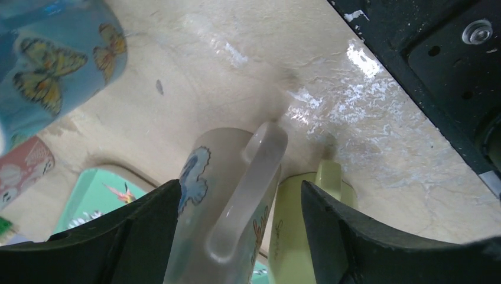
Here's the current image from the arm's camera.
Which side of the blue butterfly mug at pixel (63,45), left or right, should a spoon go if it must sit between the blue butterfly mug at pixel (63,45) and the yellow mug at pixel (289,257) in the picture?
Answer: Right
Working leftmost-first in the camera view, which should be grasped before the other, the yellow mug at pixel (289,257) or the blue butterfly mug at pixel (63,45)?
Answer: The blue butterfly mug
If the image were displayed upside down on a monitor, which of the yellow mug at pixel (289,257) or the blue butterfly mug at pixel (63,45) would a viewer see further down the screen?
Answer: The blue butterfly mug
